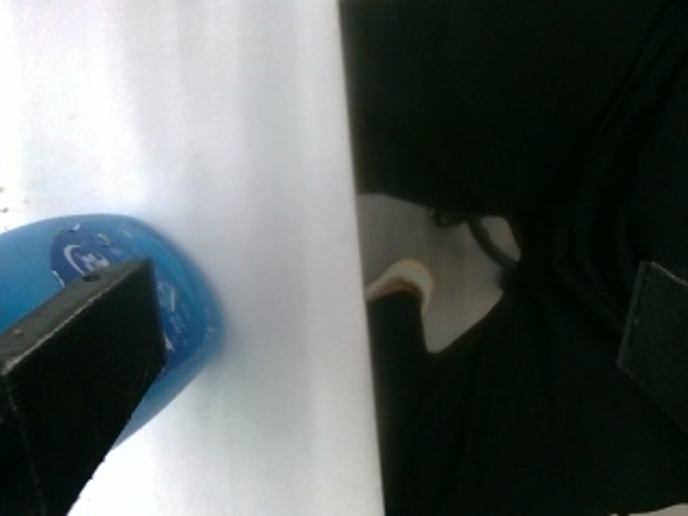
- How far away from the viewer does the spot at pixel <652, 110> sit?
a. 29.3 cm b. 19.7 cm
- a. 29.3 cm
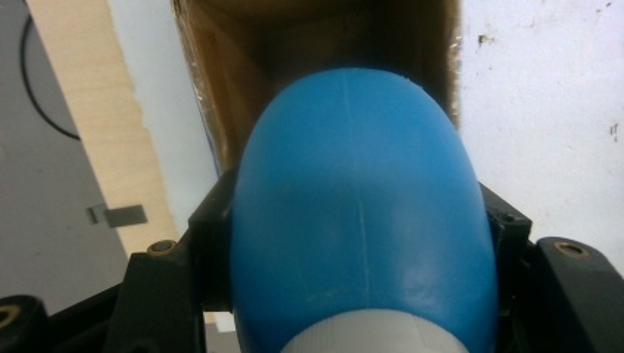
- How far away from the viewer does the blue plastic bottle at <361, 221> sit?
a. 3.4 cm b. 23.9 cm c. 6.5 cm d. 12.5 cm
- c. 6.5 cm
